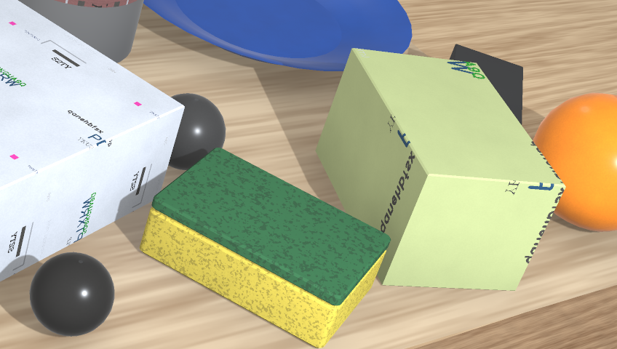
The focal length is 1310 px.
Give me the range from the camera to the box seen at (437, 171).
61.8 cm.
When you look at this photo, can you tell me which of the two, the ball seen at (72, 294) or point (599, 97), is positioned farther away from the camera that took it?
Point (599, 97).
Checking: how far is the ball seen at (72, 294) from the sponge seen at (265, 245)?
9.9 cm.
